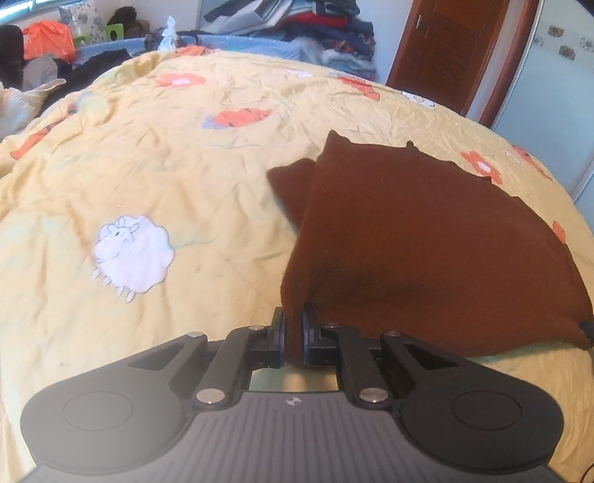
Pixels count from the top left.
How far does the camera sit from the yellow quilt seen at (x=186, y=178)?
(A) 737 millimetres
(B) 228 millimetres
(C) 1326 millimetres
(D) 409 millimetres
(B)

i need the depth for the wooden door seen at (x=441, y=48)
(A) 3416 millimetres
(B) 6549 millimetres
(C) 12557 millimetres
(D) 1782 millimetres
(D)

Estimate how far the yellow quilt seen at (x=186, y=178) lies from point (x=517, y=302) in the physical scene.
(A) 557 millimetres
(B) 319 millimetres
(B)

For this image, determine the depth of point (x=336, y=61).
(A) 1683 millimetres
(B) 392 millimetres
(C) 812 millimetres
(A)

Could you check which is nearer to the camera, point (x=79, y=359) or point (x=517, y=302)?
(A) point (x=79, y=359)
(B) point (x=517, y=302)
(A)

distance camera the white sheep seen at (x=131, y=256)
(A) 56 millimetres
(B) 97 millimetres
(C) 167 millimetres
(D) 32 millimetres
(C)

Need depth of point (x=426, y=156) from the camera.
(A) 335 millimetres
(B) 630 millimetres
(A)

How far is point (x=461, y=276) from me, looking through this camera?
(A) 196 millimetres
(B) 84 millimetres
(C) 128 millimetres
(A)

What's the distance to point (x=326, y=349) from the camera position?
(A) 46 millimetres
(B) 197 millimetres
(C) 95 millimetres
(C)

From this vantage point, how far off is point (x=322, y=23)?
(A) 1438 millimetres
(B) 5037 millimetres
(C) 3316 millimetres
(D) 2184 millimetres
(A)

